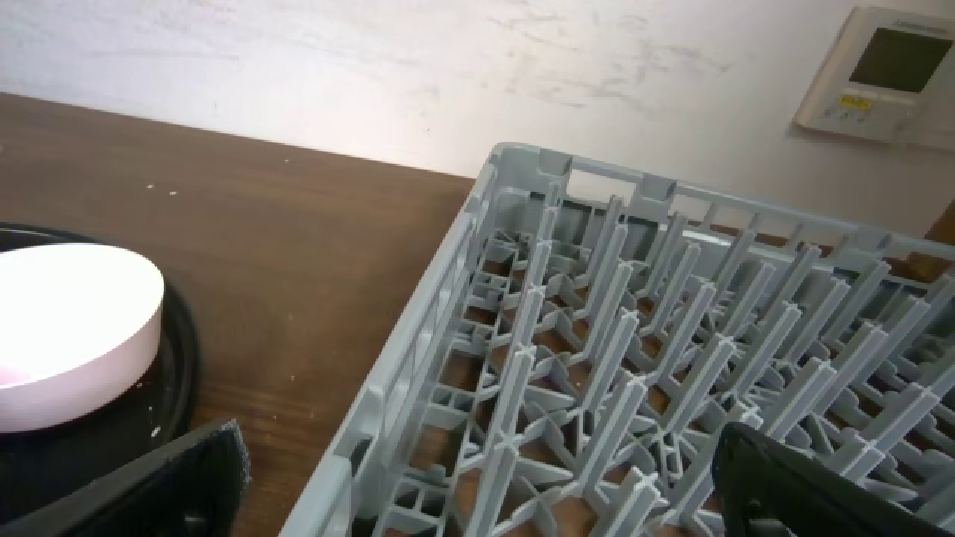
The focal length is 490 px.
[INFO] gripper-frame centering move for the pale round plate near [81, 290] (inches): 10 left, 3 down
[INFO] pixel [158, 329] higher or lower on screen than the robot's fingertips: higher
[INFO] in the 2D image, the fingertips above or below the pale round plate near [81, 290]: below
